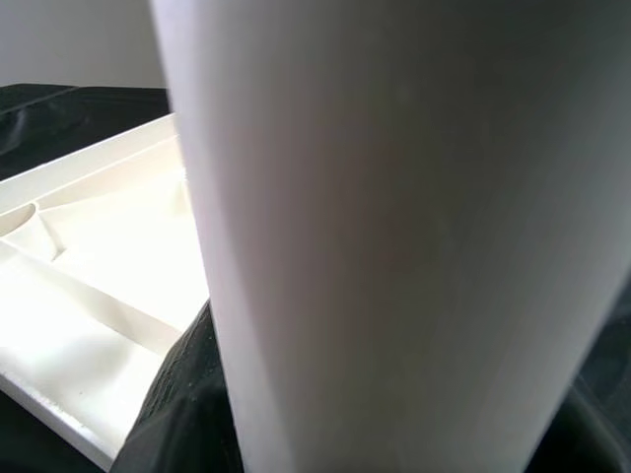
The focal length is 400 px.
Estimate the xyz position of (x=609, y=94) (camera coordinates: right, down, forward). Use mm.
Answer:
(37, -17, 49)

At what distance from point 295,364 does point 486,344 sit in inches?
1.10

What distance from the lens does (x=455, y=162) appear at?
0.048 metres

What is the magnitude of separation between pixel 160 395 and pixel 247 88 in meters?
0.050

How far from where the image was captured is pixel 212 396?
0.061m

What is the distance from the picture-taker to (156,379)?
0.068 meters

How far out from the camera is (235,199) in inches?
2.20

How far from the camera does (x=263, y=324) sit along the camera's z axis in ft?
0.197

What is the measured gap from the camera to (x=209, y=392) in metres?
0.062

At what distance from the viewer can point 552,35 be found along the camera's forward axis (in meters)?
0.045

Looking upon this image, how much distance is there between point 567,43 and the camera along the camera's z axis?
46 mm

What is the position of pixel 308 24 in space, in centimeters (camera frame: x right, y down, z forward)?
(-0.1, -2.4, 4.5)

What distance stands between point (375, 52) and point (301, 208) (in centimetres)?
2.0

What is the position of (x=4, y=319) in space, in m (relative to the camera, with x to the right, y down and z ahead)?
(-0.147, 0.042, 0.187)

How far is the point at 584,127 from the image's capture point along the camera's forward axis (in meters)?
0.050

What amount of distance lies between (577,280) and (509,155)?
0.027 meters

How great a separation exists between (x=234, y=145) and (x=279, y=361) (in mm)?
33
